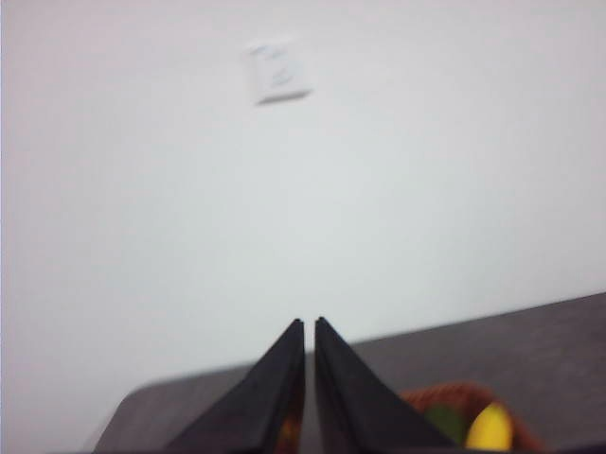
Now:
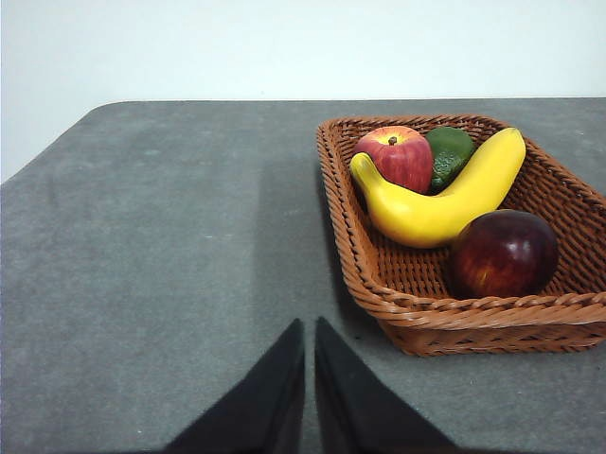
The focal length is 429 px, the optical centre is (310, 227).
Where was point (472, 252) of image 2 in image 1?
out of view
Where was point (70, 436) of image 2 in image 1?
out of view
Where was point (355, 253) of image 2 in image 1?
out of view
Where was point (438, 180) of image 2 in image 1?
out of view
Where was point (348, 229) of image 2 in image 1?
out of view
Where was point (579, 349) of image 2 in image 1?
out of view
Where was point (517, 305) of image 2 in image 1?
out of view
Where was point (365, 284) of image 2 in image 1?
out of view
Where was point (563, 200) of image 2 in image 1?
out of view
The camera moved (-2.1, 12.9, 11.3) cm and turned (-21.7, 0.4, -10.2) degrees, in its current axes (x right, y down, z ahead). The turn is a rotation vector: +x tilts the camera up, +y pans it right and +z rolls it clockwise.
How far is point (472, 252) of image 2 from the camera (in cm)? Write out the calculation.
Match in image 1: out of view, so can't triangulate
Depth ≈ 27.0 cm
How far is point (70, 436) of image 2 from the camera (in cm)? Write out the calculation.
Match in image 1: out of view, so can't triangulate
Depth ≈ 21.6 cm
